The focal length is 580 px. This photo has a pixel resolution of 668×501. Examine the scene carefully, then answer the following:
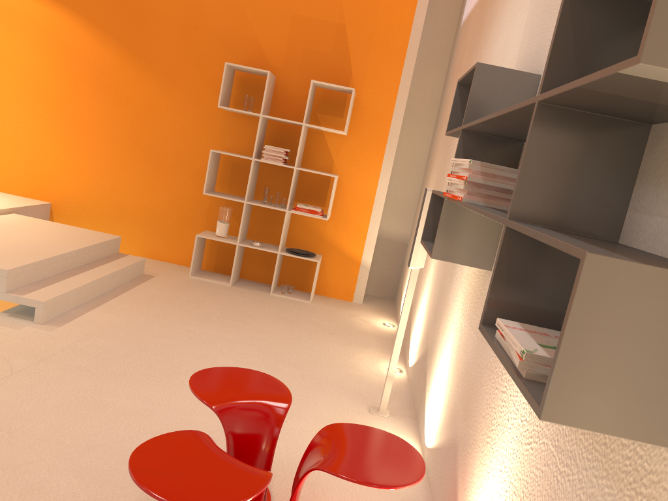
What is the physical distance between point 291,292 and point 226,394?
11.3 ft

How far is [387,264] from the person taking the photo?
6.25 meters

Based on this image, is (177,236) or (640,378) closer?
(640,378)

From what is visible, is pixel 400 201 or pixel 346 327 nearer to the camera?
pixel 346 327

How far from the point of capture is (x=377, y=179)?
5630 millimetres

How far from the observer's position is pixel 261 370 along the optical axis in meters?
3.60

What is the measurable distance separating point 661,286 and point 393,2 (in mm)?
5123

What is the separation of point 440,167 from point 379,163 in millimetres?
994

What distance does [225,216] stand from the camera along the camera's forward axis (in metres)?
5.47

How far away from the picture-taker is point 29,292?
3.69 m

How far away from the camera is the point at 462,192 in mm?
2011

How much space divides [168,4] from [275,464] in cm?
459

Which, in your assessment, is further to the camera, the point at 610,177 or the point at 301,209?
the point at 301,209

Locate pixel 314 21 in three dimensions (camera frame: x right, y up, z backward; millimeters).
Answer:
(-181, 2158, -5444)

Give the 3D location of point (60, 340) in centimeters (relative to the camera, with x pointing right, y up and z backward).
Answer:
(-161, -53, -342)

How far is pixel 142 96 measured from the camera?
18.5 feet

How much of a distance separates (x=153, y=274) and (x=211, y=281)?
1.73ft

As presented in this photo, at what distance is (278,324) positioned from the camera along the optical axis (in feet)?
15.1

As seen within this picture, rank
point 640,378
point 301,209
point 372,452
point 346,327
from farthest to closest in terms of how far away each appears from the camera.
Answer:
point 301,209 > point 346,327 > point 372,452 > point 640,378

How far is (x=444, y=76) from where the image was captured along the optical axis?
593cm

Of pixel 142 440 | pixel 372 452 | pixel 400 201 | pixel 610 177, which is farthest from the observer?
pixel 400 201

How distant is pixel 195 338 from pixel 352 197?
2.36 meters

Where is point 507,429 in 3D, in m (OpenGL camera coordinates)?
(0.53, -0.55, -1.76)
